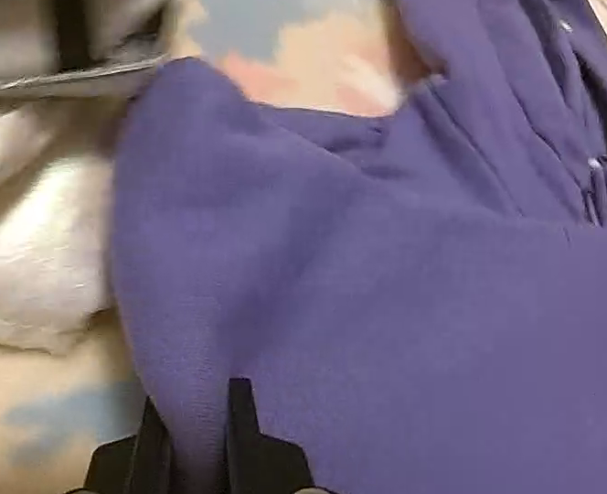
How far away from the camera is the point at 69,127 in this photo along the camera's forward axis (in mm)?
153

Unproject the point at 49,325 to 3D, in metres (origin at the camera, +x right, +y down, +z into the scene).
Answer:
(-0.074, 0.023, 0.152)

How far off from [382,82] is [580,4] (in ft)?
0.715

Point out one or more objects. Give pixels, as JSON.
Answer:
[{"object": "purple hoodie", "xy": [490, 324]}]

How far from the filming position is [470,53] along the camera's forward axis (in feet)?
0.906

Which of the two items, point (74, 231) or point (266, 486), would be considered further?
point (74, 231)

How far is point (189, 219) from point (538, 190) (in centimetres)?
18.2

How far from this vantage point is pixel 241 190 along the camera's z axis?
148 millimetres

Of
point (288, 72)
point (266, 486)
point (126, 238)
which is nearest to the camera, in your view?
point (266, 486)

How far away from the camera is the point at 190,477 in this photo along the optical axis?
107 millimetres

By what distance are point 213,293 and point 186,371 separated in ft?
0.070

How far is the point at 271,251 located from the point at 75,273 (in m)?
0.057

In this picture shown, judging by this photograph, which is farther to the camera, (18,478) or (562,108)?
(562,108)

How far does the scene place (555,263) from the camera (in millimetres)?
214

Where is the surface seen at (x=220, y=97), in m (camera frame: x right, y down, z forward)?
(-0.023, -0.043, 0.156)

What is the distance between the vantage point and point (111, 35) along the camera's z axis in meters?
0.124

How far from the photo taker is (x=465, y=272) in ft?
0.619

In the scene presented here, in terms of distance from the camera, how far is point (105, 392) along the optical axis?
0.160 m
